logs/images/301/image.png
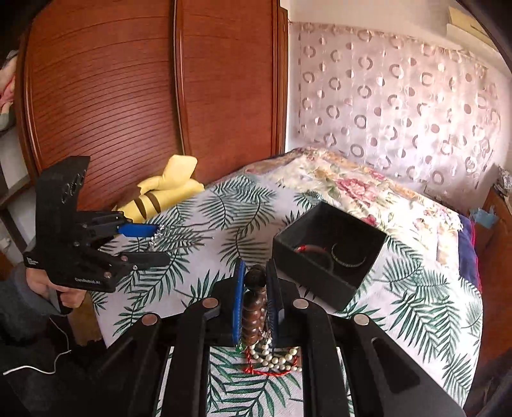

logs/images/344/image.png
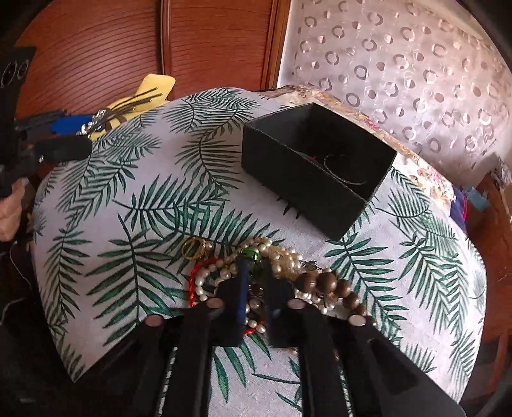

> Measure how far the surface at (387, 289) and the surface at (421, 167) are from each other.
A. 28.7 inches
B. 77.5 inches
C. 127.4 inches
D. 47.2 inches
D
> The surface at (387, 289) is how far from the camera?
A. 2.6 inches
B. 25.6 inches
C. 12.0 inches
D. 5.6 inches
D
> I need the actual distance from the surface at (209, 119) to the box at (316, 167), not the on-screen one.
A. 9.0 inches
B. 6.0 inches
A
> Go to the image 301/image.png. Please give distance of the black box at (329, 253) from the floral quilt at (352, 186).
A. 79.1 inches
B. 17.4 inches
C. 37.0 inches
C
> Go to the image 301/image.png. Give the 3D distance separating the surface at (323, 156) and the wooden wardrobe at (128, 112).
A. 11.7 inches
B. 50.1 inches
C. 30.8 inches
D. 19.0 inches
B
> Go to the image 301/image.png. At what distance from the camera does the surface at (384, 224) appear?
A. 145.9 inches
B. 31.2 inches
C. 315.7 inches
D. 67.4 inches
B
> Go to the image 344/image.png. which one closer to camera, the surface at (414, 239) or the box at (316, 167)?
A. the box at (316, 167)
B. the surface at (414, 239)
A
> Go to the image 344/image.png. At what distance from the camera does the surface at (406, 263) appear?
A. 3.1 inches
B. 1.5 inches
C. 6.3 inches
C
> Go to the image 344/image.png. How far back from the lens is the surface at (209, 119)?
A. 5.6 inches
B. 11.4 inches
B
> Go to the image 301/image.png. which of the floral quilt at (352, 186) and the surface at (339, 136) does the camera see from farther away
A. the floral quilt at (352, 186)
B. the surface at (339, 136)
B
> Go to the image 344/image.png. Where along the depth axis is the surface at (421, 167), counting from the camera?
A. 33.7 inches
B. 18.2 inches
A
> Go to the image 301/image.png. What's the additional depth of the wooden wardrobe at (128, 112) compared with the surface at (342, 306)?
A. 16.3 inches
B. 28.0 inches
A
